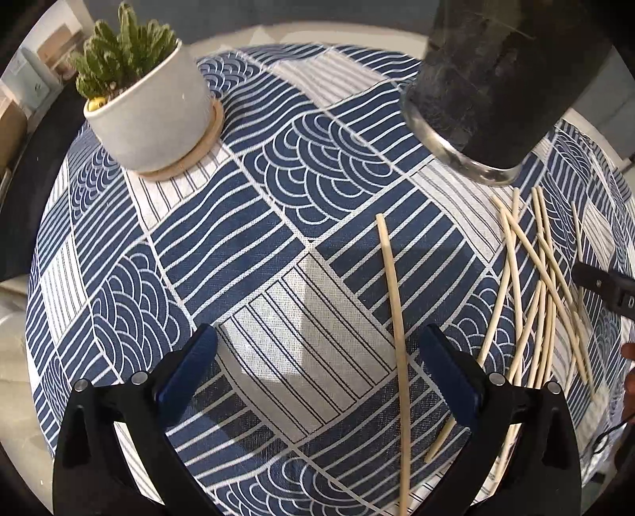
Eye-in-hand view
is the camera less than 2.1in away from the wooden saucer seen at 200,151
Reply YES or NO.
NO
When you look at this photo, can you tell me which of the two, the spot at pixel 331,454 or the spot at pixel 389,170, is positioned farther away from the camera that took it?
spot at pixel 389,170
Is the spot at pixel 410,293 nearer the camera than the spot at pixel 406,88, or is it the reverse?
spot at pixel 410,293
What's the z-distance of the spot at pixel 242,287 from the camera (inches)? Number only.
5
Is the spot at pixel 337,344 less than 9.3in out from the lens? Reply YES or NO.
YES
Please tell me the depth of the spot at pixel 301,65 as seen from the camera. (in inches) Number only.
7
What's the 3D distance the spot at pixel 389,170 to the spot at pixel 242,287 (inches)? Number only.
4
